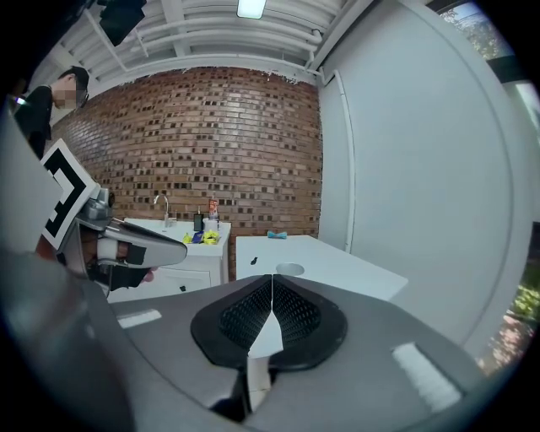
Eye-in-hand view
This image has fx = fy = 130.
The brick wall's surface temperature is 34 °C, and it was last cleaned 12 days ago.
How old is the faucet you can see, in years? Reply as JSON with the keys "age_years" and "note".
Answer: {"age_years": null, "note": "The photo can't show how old the faucet is."}
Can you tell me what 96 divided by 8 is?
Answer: 96 divided by 8 is 12.
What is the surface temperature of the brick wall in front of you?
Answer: The brick wall's surface temperature is 34 °C.
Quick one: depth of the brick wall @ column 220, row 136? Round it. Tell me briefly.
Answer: Maybe 95 cm.
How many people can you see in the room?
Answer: You can see one person, at the left edge of the view.
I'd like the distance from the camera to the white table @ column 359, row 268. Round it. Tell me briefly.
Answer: 46 cm.
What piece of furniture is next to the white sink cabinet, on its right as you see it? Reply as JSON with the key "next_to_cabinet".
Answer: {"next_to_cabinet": "white table"}
